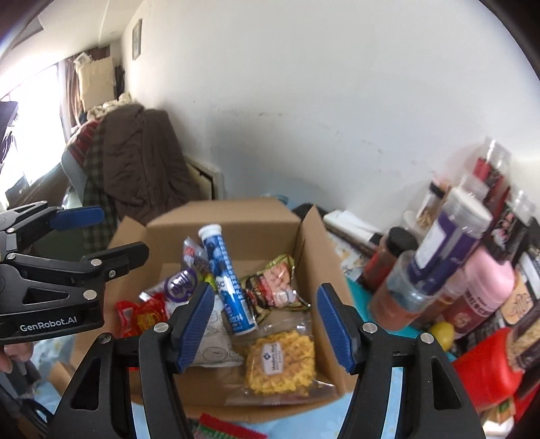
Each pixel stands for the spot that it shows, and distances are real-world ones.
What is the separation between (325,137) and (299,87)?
0.138 meters

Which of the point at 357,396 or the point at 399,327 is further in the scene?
the point at 399,327

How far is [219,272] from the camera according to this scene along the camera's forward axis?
0.251m

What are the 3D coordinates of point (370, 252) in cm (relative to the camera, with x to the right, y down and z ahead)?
(20.0, 4.2, 36.5)

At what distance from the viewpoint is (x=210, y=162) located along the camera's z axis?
0.840 meters

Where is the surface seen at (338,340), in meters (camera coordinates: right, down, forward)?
(0.030, 0.046, 0.075)

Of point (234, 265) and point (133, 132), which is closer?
point (234, 265)

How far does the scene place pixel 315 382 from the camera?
0.158 metres

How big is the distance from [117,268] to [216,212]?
24.6 cm

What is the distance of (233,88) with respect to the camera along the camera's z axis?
544 millimetres

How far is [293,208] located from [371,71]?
0.400 metres

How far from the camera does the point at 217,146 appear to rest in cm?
75.0

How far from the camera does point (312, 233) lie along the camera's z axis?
0.853 ft

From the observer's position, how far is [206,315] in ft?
0.303

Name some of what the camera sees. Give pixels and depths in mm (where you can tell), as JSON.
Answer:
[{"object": "white cap", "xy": [210, 230], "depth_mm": 266}, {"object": "pink bottle", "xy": [489, 280]}, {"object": "red container", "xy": [486, 365]}, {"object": "open brown cardboard box", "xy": [317, 243], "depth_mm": 242}]

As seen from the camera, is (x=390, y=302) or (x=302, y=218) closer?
(x=390, y=302)

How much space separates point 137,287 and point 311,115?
0.475 meters

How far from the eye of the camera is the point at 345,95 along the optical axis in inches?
13.20
